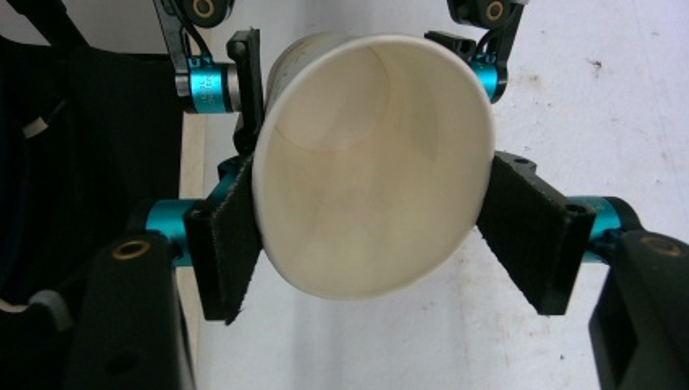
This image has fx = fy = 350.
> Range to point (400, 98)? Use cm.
~13.2 centimetres
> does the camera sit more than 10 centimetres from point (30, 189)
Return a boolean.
true
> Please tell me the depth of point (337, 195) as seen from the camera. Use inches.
~5.3 inches
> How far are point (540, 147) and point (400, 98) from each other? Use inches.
~5.5 inches
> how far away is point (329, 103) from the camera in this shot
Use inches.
~5.5 inches
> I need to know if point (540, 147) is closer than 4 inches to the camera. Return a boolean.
false
